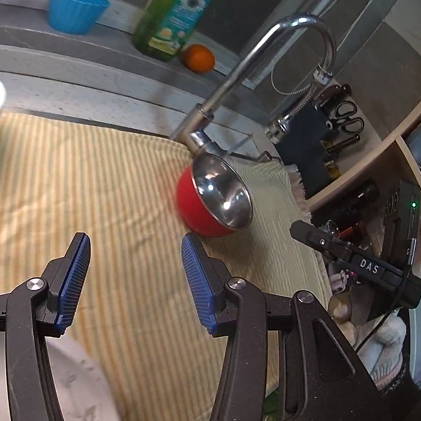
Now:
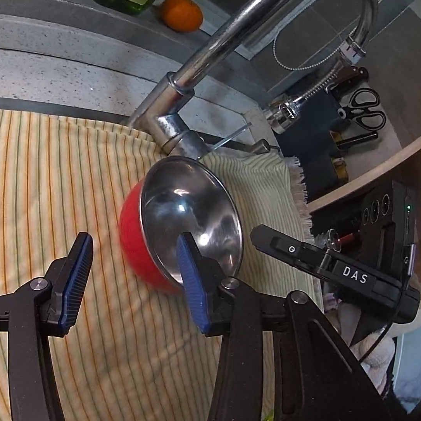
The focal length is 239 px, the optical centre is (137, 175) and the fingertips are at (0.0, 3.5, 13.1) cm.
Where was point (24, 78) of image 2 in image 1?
[93, 106]
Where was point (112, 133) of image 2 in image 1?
[163, 143]
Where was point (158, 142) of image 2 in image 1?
[191, 150]
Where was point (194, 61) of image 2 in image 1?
[215, 93]
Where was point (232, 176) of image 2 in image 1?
[243, 177]
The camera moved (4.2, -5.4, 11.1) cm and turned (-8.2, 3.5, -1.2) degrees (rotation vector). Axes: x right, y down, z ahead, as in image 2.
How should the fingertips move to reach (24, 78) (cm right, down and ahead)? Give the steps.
Match in image 1: (93, 106)
Lens distortion: too large to triangulate
Depth by eye ≈ 24.2 cm
Right of the camera ≈ -13.2 cm
Down from the camera ≈ -11.4 cm
Offset = (right, down, depth) − fingertips = (-13.2, -11.4, 24.2) − (0.0, 3.5, 13.1) = (-13.2, -14.9, 11.1) cm
Would the fingertips close on that exact spot? no
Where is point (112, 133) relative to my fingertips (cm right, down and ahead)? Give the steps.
Match in image 1: (163, 143)
Lens distortion: small
Corrected for the turn = (163, 143) rotated by (8.2, -3.5, 1.2) degrees = (150, 108)
Parallax in x = 150 − 112 = 38 px
Pixels from centre = 150 − 137 = 13 px
Depth = (focal length × move right − pixels from centre × move ahead) ÷ parallax = (239 × 4.2 − 13 × 11.1) ÷ 38 = (1003.8 − 144.3) ÷ 38 = 859.5 ÷ 38 = 22.6 cm
Right of the camera ≈ -2.3 cm
Down from the camera ≈ -4.1 cm
Offset = (right, down, depth) − fingertips = (-2.3, -4.1, 22.6) − (0.0, 3.5, 13.1) = (-2.3, -7.6, 9.5) cm
Would the fingertips close on that exact spot? no
